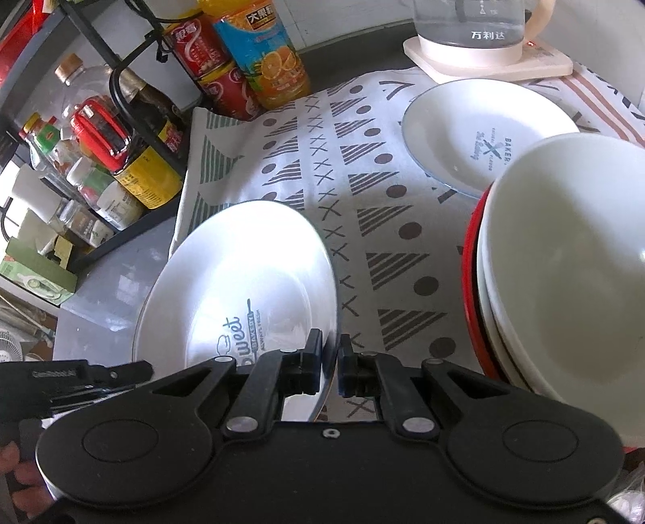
### Is the distance from the camera to the surface at [465, 86] greater than the distance to the surface at [387, 317]?
[a] Yes
[b] No
[a] Yes

### Need depth of the surface at [200, 147] from the camera.
[a] 17.6 cm
[b] 32.4 cm
[c] 59.6 cm
[b] 32.4 cm

### Given the surface at [291, 168] and the surface at [284, 332], return the one closer to the camera.
[a] the surface at [284, 332]
[b] the surface at [291, 168]
[a] the surface at [284, 332]

### What's the camera's distance to the surface at [390, 475]?
[a] 2.3 cm
[b] 4.3 cm
[c] 7.9 cm
[b] 4.3 cm

### What distance separates the surface at [123, 349] from the camera?
[a] 6.7 cm
[b] 29.5 cm
[c] 14.0 cm
[d] 61.9 cm
[b] 29.5 cm

### distance from the surface at [465, 86] to the surface at [200, 147]?
[a] 31.4 cm
[b] 21.6 cm
[a] 31.4 cm

